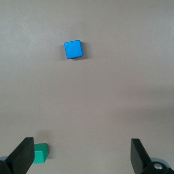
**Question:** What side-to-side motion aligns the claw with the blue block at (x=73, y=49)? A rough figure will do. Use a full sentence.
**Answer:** The left/right gap between the gripper fingers and the blue block at (x=73, y=49) measures 52 mm left.

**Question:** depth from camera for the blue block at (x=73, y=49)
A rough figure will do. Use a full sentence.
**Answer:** The blue block at (x=73, y=49) has a depth from the camera of 504 mm.

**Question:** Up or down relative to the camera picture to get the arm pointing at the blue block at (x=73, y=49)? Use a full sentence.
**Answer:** Pointing the TCP at the blue block at (x=73, y=49) means moving it in the image up.

